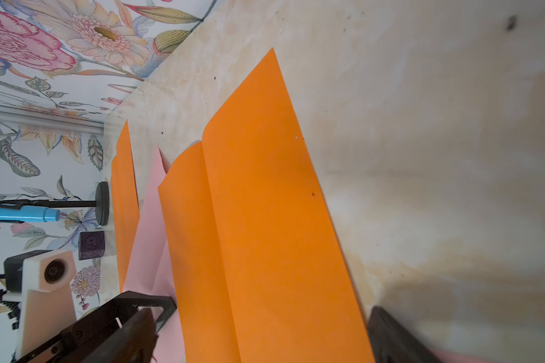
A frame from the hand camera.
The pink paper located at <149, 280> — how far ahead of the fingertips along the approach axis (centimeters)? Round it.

About 17 cm.

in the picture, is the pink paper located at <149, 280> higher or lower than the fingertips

The pink paper located at <149, 280> is higher in the picture.

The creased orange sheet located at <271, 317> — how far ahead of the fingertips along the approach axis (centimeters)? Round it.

About 3 cm.

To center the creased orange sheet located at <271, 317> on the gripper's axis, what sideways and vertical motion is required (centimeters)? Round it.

It's 1 cm right and 4 cm down.

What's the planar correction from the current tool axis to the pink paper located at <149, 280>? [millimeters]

It's 157 mm left and 157 mm down in the gripper's frame.

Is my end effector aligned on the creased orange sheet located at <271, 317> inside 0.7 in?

no

